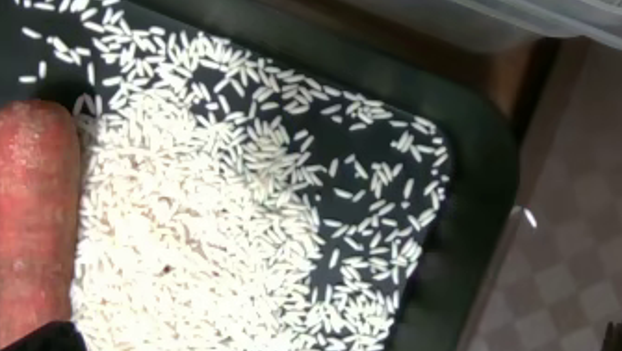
Prompt: Need depth of the spot at (253, 281) from the camera. Give it in meters.
Response: 0.21 m

Prompt: Find the real distance, not the image one, between the spot at (583, 123) and the spot at (13, 71). Give it in meters.
Response: 0.20 m

Prompt: From the camera's point of view, is the spot at (285, 149) more than 0.1 m away? (yes/no)
Response: Yes

Prompt: Guess how far the spot at (231, 251) is from the lens. Give it in meters.
Response: 0.21 m

